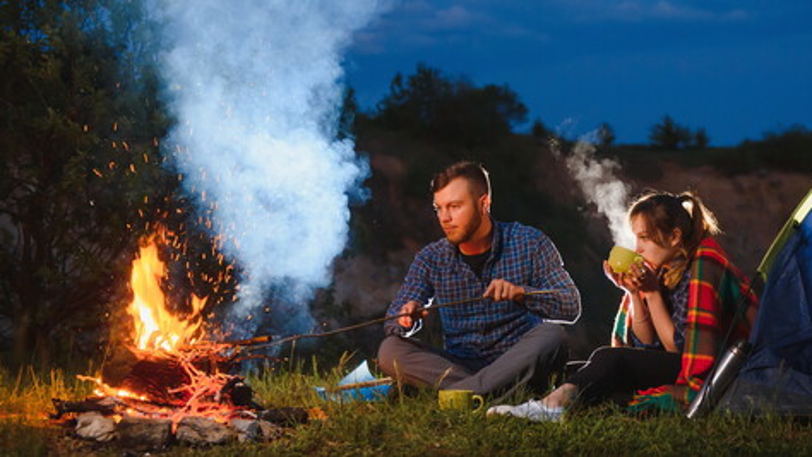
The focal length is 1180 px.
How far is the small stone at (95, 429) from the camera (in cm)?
523.0
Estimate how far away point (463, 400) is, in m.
5.668
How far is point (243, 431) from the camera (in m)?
5.191
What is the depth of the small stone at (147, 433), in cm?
510.5
